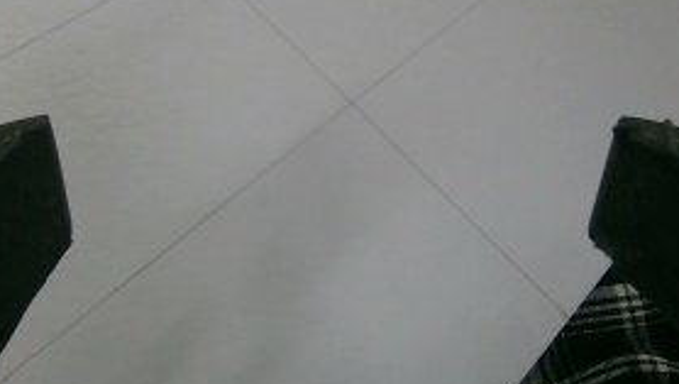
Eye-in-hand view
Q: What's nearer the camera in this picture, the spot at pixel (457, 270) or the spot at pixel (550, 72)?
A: The spot at pixel (457, 270)
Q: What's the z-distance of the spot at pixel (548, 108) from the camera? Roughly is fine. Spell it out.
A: Twenty-two centimetres
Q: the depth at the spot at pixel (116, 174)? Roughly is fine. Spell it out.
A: Seventeen centimetres
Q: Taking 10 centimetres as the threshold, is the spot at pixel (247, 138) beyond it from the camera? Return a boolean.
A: True
